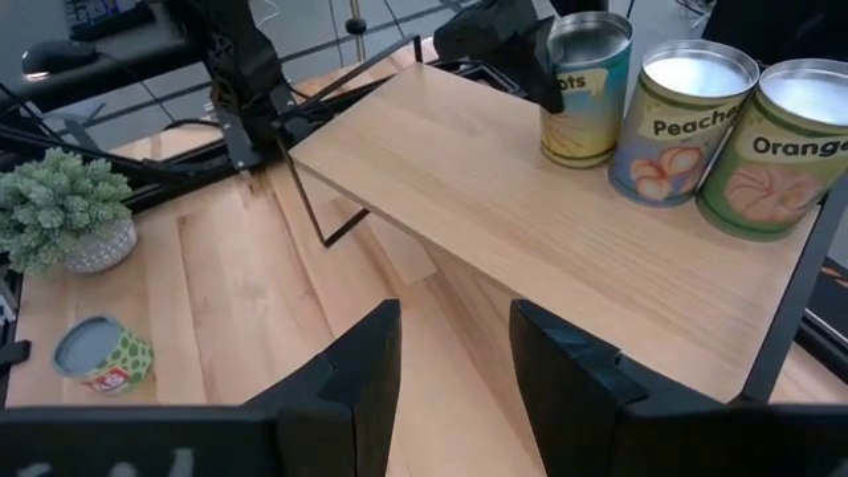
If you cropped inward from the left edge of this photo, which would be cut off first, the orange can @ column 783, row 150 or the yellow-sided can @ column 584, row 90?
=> the yellow-sided can
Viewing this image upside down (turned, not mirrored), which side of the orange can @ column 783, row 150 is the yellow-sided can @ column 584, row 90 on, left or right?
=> right
